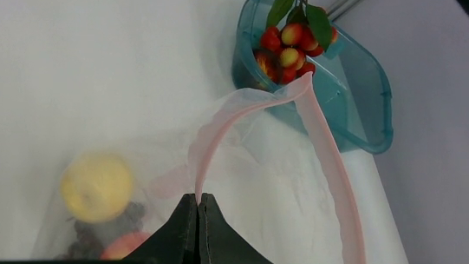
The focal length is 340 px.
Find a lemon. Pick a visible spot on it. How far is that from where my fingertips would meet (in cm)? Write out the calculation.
Where the fingertips would meet: at (198, 203), depth ≈ 14.9 cm
Lemon: at (98, 181), depth ≈ 33.2 cm
Ahead = object depth − fingertip depth = 33.2 − 14.9 = 18.3 cm
Right of the fingertips ≈ -9.7 cm
Down from the fingertips ≈ 0.2 cm
Distance = √(ahead² + right² + down²) = √(18.3² + (-9.7)² + 0.2²) = 20.7 cm
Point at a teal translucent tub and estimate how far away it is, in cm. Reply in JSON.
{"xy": [350, 81], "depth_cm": 76.0}
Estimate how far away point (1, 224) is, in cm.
36.6
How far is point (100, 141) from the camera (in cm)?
45.2
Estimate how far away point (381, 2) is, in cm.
76.5
